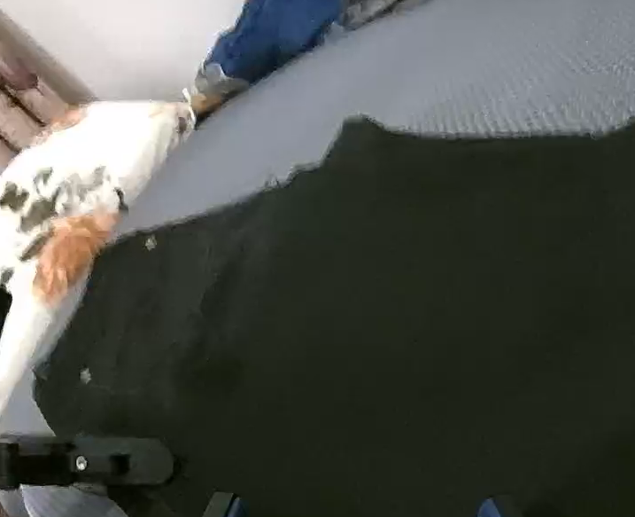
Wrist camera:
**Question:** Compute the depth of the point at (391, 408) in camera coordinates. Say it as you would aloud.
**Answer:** sixteen centimetres

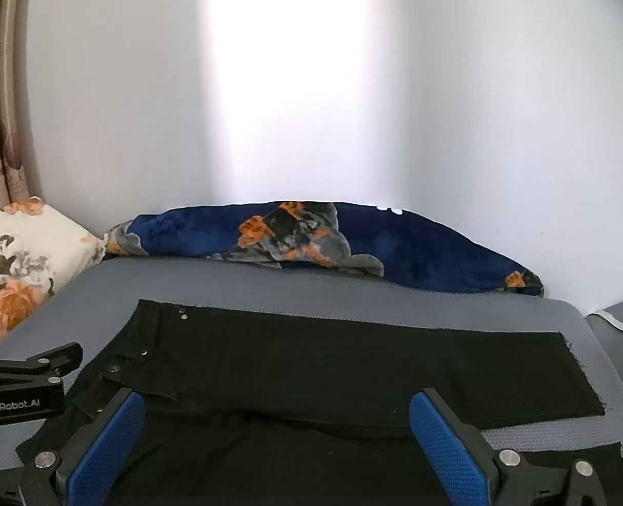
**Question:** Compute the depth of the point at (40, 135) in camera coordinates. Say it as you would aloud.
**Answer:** seventy-one centimetres

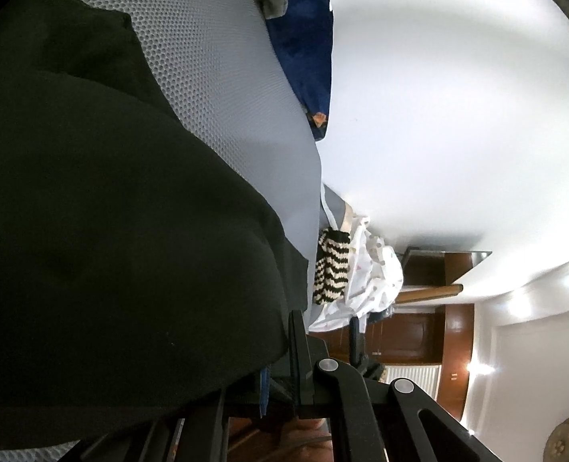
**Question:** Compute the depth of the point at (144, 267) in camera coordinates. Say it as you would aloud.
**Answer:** nine centimetres

